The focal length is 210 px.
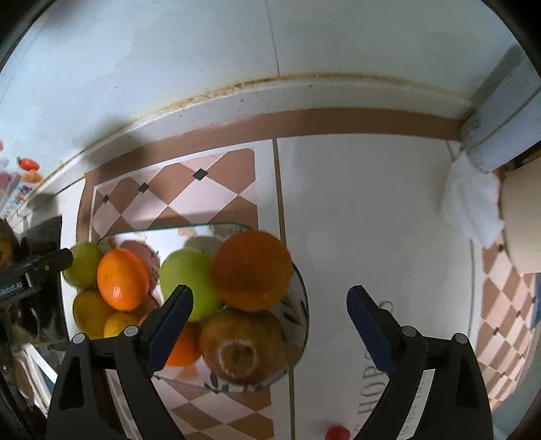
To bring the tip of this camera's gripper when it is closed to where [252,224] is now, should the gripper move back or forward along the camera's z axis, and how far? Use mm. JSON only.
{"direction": "forward", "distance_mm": 66}

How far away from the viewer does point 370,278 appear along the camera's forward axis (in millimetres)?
173

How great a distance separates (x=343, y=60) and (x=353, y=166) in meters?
0.110

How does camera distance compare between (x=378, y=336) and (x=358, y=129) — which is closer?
(x=378, y=336)

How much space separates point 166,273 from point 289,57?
0.213 meters

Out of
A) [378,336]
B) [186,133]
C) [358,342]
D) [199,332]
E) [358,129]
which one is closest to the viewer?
[378,336]

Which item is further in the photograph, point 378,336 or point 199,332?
point 199,332

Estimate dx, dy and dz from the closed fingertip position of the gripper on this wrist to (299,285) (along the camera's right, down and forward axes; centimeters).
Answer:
(2.2, 0.5, 2.5)

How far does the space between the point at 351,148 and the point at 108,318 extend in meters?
0.304

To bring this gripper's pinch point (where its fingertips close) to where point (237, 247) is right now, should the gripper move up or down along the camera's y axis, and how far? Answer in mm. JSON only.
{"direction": "up", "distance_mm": 26}

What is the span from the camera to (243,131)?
0.692ft

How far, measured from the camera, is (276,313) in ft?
0.556

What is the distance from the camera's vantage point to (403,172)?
0.594ft

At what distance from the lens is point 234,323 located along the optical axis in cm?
12.7

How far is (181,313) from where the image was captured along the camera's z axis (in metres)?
0.092

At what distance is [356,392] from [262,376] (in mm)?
124

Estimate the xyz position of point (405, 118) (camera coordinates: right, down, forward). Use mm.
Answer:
(165, -135, 187)

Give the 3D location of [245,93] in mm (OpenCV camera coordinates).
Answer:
(-24, -135, 174)

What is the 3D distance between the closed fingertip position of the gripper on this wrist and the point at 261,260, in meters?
0.023

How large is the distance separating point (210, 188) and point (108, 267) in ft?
0.433

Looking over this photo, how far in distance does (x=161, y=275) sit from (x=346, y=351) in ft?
0.584

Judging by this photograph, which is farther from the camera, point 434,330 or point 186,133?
point 186,133

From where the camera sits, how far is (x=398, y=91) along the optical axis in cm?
15.7

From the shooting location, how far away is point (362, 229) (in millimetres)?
180

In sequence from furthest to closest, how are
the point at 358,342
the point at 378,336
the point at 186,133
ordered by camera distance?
the point at 186,133, the point at 358,342, the point at 378,336

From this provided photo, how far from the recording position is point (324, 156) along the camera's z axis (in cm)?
19.5

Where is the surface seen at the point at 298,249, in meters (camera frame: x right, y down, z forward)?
(0.027, 0.018, 0.186)
